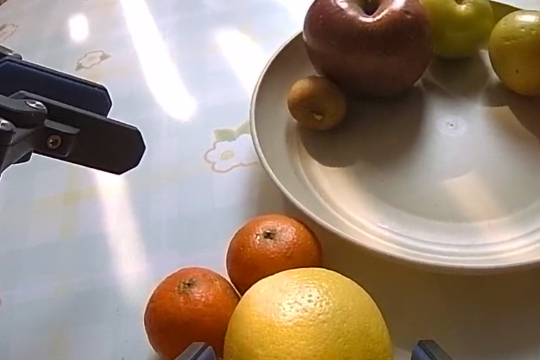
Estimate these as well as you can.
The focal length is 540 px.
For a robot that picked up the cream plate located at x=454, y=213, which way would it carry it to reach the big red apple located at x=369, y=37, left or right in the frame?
Left.
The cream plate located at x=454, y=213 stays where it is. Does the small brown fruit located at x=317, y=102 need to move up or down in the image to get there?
Down.
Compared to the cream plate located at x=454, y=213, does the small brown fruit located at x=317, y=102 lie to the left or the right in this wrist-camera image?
Left.
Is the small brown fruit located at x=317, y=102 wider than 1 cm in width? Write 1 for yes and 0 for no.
1
